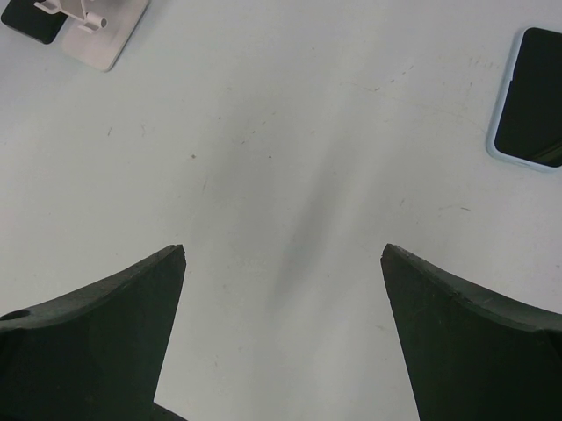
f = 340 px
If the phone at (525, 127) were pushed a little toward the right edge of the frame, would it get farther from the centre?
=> yes
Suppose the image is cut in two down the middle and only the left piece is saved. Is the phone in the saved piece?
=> no
